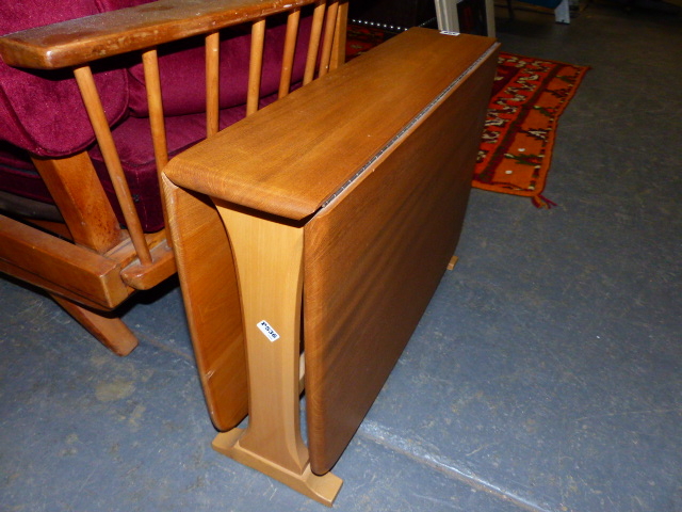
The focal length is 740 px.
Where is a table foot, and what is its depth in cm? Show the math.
Pixel: (277, 472)
Opposite edges: (213, 440), (336, 495)
Size in pixels = sqrt((336 - 213)**2 + (495 - 440)**2) = 135 px
Physical size ~ 36.0 cm
Depth = focal length * physical size / size in pixels = 740 * 36.0 / 135 = 197.3 cm
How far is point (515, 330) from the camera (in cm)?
251.3
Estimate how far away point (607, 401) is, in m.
2.257
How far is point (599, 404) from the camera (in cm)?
224.6
